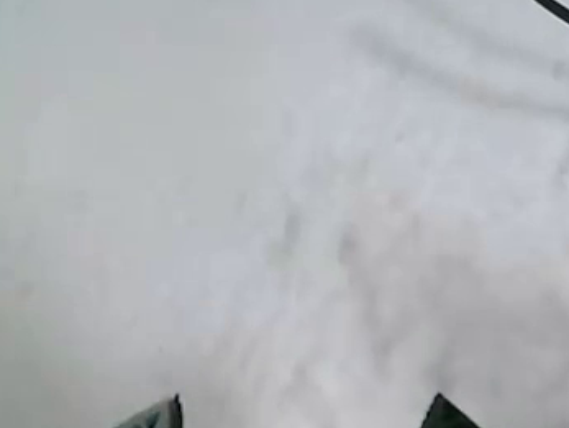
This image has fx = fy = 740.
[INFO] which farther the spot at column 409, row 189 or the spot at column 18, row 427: The spot at column 409, row 189.
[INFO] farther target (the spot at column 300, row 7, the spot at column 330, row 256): The spot at column 300, row 7.
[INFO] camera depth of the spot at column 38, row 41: 32.1 cm.
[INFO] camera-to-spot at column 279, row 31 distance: 30.8 cm.
